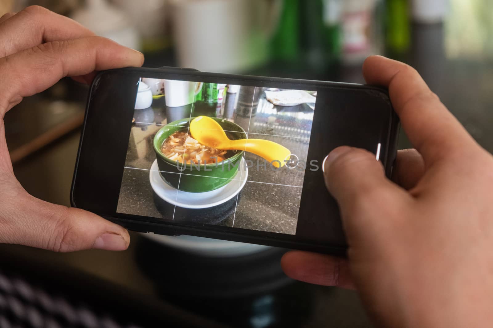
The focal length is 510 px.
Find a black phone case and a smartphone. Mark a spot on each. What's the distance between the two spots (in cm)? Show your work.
Black phone case: pixel (238, 236), depth ≈ 22.5 cm
Smartphone: pixel (223, 181), depth ≈ 22.9 cm
Difference in the image plane ≈ 2.5 cm
Depth difference = 22.9 - 22.5 = 0.4 cm
Straight-line distance = √(difference in the image plane² + depth difference²) = √(2.5² + 0.4²) = 2.5 cm
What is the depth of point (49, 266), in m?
0.253
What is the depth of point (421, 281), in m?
0.170
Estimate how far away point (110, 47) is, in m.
0.249
